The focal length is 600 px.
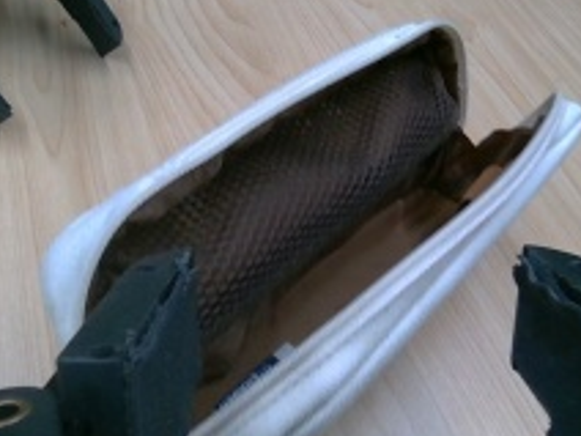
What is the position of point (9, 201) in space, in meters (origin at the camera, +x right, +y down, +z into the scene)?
(-0.130, -0.007, 0.280)

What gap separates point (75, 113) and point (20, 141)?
3.3 cm

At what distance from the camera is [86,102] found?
329 millimetres

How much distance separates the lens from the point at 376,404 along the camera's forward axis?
244mm

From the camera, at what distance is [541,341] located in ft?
0.287

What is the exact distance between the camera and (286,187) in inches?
8.38

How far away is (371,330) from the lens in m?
0.146

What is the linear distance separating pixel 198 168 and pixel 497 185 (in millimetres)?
90

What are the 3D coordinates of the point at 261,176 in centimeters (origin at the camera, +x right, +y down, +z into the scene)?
(-1.0, -1.4, 20.9)

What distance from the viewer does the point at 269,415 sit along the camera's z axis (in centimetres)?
13.2

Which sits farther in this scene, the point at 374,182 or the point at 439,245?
the point at 374,182

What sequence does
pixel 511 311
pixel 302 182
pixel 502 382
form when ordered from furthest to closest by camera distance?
pixel 511 311
pixel 502 382
pixel 302 182

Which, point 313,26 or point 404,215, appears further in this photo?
point 313,26

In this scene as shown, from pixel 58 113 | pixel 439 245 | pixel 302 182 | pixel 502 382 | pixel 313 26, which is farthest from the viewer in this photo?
pixel 313 26

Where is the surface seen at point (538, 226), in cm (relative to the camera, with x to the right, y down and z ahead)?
(14.0, 0.5, 33.1)

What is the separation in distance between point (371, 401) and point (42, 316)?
0.140m

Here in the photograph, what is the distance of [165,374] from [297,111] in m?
0.153

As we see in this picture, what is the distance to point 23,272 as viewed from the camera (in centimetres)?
25.7

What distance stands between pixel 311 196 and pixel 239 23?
0.733ft

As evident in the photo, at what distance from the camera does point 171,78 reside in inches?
13.93

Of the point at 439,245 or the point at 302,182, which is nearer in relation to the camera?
the point at 439,245

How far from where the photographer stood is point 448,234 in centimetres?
16.7

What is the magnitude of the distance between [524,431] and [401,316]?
0.441 ft
